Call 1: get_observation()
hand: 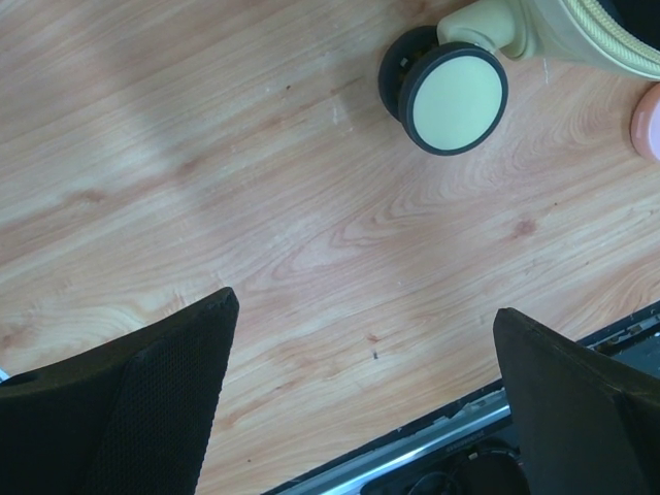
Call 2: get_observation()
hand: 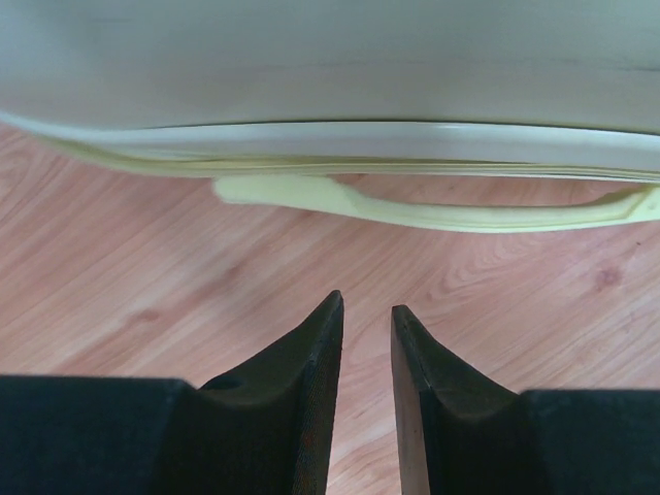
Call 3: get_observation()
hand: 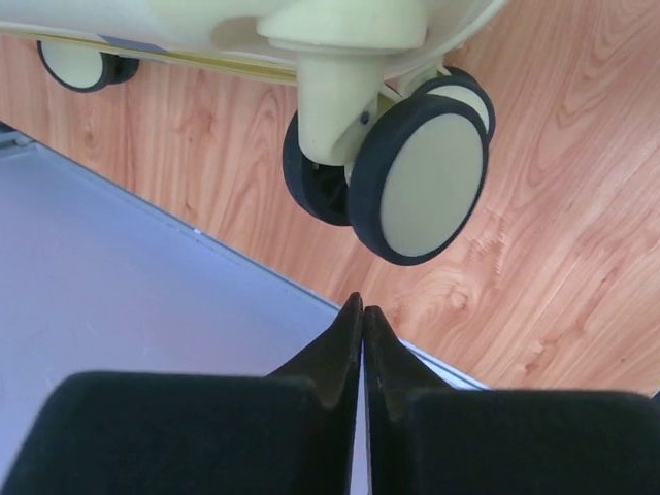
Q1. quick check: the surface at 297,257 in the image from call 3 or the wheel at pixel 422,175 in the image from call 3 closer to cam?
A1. the wheel at pixel 422,175 in the image from call 3

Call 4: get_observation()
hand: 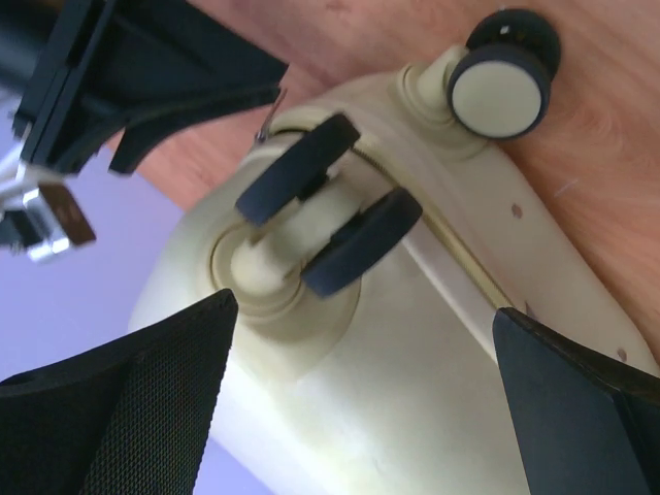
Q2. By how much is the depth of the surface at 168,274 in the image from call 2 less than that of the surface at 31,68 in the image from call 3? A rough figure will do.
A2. 185 mm

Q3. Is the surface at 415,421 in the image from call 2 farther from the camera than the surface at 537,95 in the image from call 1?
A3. no

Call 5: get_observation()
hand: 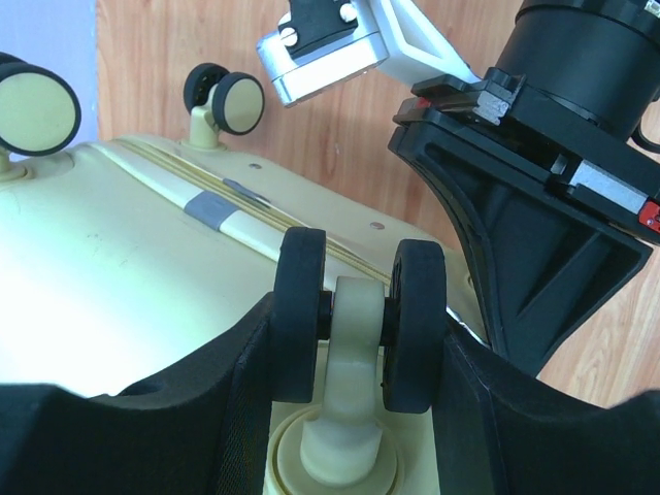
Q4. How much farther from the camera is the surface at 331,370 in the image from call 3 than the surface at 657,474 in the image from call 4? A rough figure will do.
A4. 24 mm

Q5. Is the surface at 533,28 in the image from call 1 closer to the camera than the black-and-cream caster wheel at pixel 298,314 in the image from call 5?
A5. no

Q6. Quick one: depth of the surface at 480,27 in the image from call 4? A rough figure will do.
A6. 247 mm

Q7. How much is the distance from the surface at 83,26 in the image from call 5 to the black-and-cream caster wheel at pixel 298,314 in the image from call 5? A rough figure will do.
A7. 600 mm

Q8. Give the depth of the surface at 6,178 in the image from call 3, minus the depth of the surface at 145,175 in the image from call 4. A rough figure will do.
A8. -280 mm

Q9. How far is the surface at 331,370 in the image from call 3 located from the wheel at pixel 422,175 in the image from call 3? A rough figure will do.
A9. 66 mm

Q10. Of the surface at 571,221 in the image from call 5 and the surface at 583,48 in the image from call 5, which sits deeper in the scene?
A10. the surface at 571,221 in the image from call 5

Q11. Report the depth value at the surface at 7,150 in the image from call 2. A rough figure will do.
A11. 262 mm

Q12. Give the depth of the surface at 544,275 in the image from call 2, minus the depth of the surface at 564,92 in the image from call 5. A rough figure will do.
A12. 113 mm

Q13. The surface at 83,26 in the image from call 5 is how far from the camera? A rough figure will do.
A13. 557 mm

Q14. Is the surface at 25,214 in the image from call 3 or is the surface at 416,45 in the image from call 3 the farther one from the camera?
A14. the surface at 25,214 in the image from call 3

